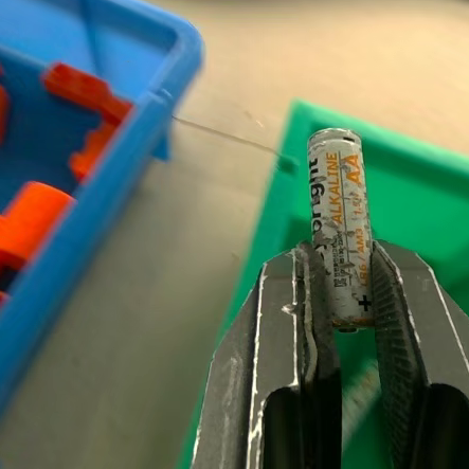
Work out how long the AA battery is. Use mm. No need to be exact.
49 millimetres
Hey, how wide's the AA battery? Use mm. No need to be exact.
13 millimetres
